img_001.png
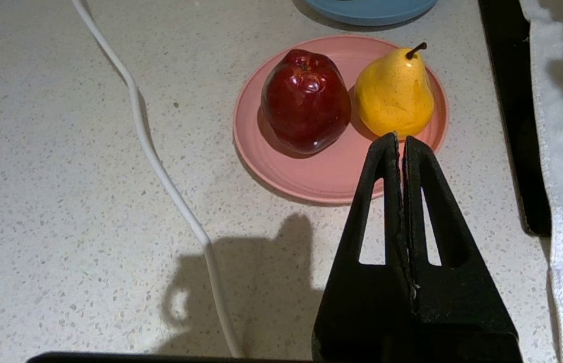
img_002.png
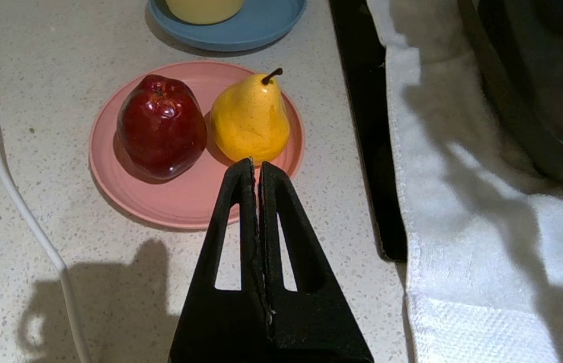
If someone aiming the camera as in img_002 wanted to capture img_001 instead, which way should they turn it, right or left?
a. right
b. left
b. left
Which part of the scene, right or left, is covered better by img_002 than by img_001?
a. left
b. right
b. right
